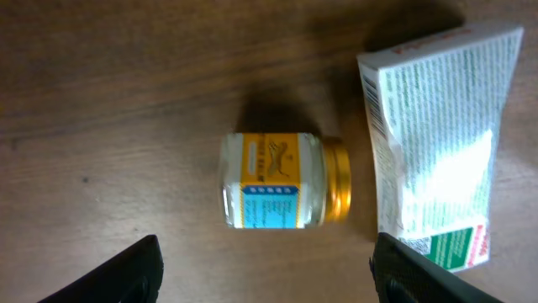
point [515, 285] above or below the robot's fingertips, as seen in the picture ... below
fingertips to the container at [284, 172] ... 0.028 m
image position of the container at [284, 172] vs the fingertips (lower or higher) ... higher
